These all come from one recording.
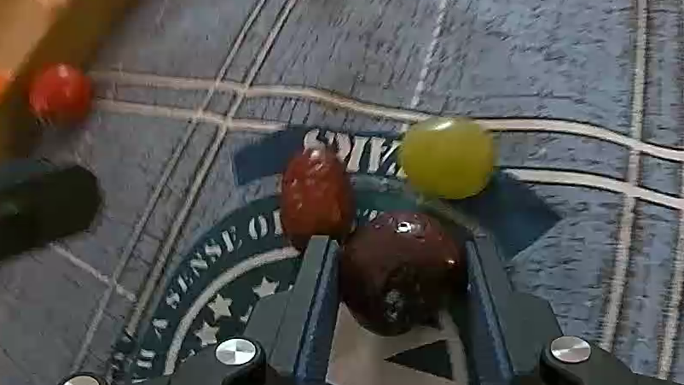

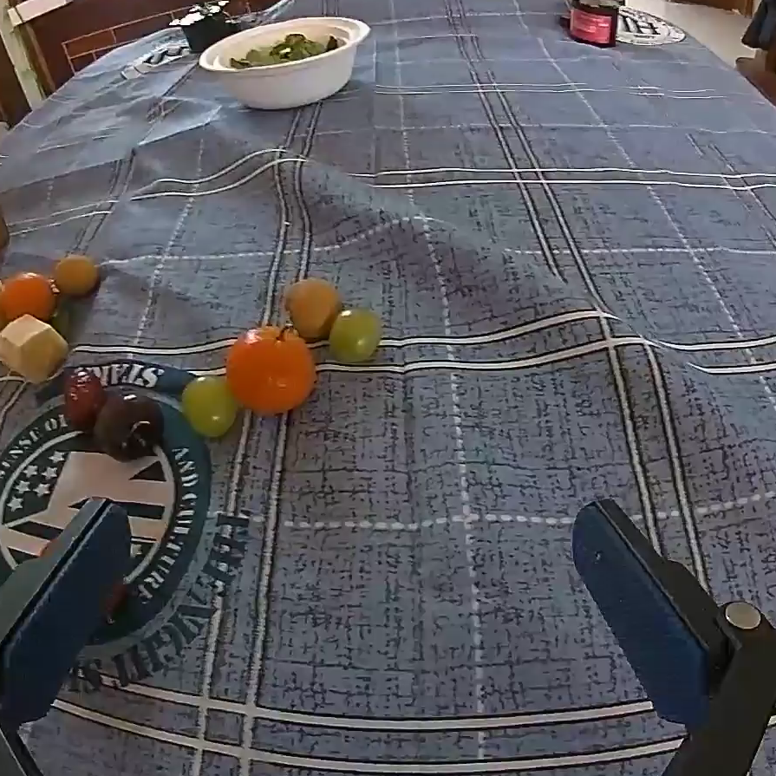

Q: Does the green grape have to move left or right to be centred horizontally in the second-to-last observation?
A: Left.
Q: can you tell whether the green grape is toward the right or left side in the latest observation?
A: Left.
